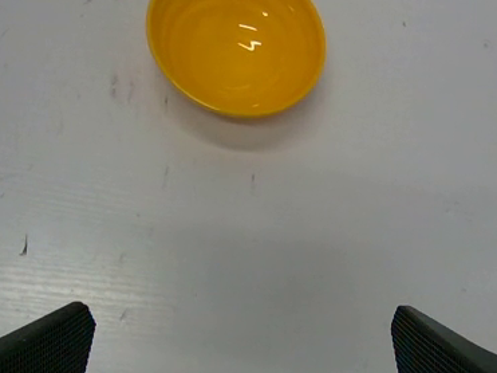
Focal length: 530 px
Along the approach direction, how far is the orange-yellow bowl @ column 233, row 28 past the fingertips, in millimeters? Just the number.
299
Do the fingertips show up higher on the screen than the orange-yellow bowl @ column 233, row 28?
no
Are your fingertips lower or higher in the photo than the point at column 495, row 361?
higher
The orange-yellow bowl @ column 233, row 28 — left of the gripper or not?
yes
